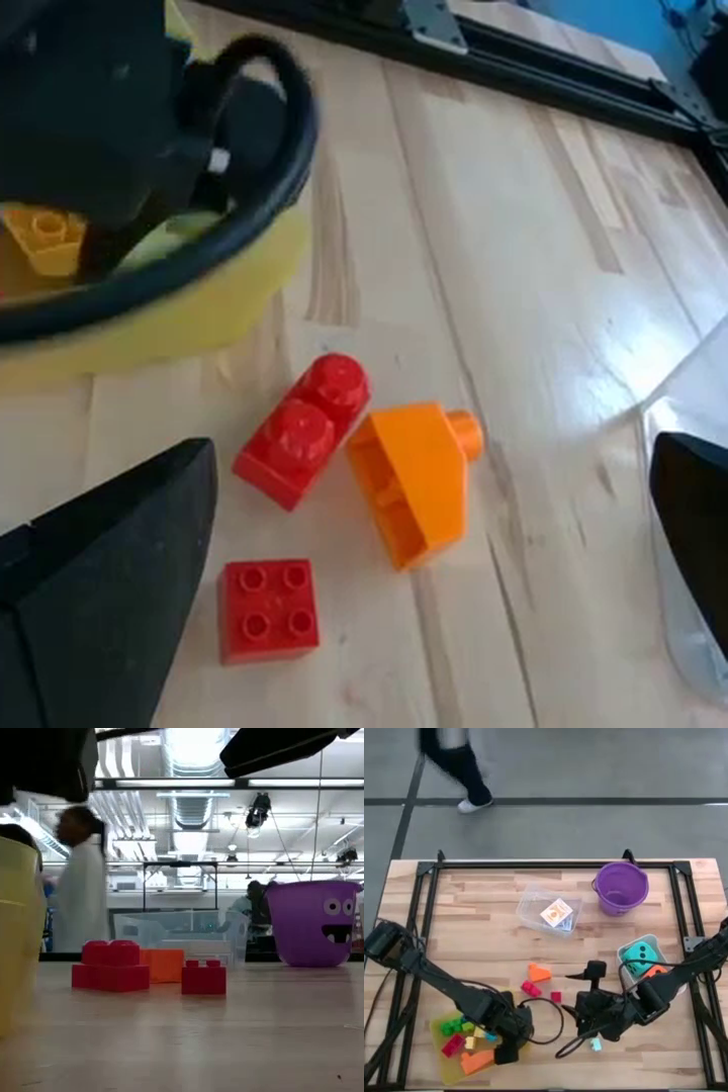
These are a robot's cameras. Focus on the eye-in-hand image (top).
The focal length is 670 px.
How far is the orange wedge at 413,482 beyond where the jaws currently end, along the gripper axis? Around 14.3 centimeters
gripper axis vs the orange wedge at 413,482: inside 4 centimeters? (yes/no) No
